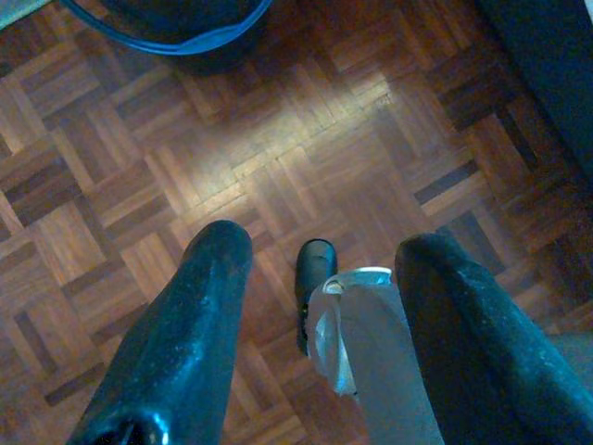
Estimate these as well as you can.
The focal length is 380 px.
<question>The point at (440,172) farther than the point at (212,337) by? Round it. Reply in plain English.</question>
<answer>Just about 59 centimeters.</answer>
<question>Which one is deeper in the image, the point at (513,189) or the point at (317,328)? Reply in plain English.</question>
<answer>Farther: the point at (513,189)</answer>
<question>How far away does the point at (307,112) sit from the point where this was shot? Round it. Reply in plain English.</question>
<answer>Maybe 65 centimeters.</answer>
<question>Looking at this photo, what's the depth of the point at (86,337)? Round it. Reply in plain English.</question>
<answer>Somewhere near 66 centimeters.</answer>
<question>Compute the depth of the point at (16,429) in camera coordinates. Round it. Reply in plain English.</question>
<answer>Around 65 centimeters.</answer>
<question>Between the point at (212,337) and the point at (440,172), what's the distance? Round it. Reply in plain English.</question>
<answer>Just about 66 centimeters.</answer>
